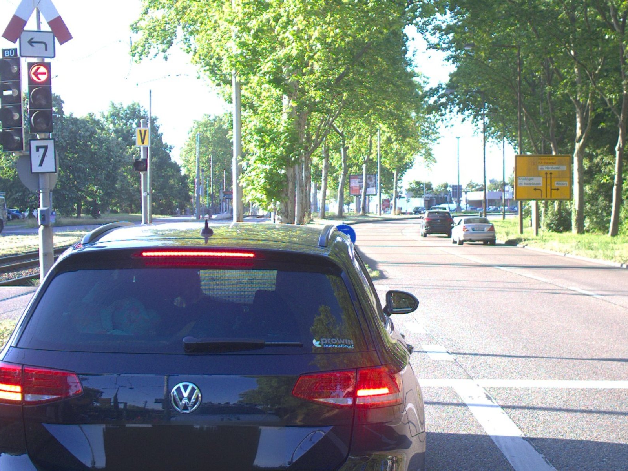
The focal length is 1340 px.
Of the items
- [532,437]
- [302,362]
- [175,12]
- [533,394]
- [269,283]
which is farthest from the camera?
[175,12]

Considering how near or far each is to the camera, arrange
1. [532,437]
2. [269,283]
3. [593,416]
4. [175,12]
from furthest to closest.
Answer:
[175,12]
[593,416]
[532,437]
[269,283]

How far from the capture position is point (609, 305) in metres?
22.2

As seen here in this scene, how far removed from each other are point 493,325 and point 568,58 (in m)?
59.7

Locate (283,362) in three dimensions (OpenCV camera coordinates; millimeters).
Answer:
(-104, 435, 4639)

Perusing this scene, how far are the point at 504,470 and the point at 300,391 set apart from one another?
3522 mm

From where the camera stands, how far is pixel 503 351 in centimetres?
1471

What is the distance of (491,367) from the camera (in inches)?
514

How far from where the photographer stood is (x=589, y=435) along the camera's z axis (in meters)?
9.31

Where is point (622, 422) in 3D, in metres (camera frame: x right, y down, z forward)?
(2.28, 1.37, 9.93)

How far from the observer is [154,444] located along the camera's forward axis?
4.65m

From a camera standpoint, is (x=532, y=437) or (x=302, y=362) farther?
(x=532, y=437)

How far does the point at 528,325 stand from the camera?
59.0 feet

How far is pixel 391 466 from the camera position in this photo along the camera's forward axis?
191 inches

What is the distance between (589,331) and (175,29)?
4811 cm

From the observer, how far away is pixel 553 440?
9097 mm

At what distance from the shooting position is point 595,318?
19504 millimetres

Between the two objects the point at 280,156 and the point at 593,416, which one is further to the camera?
the point at 280,156

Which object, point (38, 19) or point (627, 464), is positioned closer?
point (627, 464)

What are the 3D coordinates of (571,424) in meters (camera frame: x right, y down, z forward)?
(1.85, 1.35, 9.68)

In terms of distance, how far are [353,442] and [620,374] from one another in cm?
842

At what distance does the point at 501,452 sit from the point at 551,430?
981mm

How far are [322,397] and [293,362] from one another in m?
0.18
